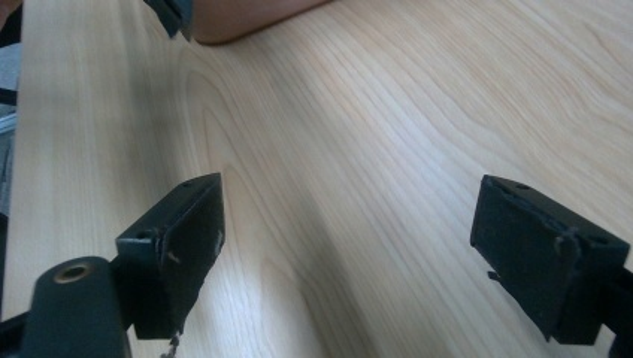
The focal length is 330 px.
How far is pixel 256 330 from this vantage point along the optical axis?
135 mm

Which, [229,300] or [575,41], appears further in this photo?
[575,41]

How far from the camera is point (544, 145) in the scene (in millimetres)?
158

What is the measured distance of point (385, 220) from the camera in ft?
0.495

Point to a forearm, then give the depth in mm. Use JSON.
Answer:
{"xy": [247, 15], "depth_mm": 220}

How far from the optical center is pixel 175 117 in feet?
0.668

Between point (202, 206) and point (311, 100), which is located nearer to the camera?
point (202, 206)

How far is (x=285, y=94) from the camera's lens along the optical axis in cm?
19.9

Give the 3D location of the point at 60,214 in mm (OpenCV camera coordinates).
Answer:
(-143, 20, 180)

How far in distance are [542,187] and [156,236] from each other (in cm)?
15.9

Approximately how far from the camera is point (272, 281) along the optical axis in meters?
0.145

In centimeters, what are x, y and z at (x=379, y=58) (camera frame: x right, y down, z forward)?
(4.0, -7.5, 20.2)

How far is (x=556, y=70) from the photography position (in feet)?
0.586

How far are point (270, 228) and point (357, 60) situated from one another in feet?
0.394

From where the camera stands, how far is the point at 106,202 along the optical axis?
180 millimetres

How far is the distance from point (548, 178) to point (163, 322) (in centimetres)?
16.5

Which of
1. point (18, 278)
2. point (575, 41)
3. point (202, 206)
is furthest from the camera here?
point (575, 41)

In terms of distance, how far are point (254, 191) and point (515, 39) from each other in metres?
0.179
